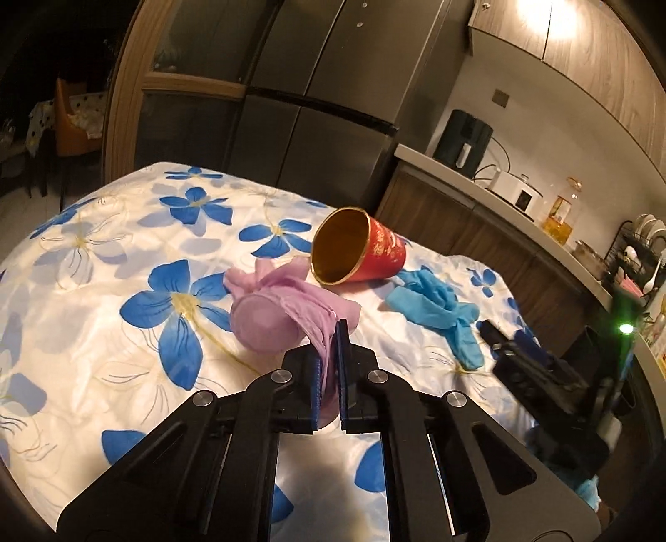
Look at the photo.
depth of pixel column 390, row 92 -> 25.4 inches.
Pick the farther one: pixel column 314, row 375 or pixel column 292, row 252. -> Pixel column 292, row 252.
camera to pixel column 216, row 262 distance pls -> 8.2 inches.
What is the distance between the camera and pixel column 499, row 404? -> 6.9 inches.
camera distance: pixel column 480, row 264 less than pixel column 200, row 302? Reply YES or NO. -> NO.
